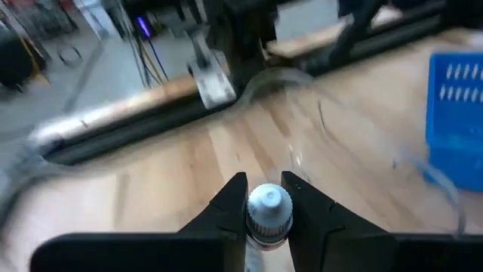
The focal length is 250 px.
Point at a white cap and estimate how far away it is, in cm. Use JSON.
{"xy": [269, 214], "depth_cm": 7.2}
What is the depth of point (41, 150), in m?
0.361
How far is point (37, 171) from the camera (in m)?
0.339
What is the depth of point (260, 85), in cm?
37.7
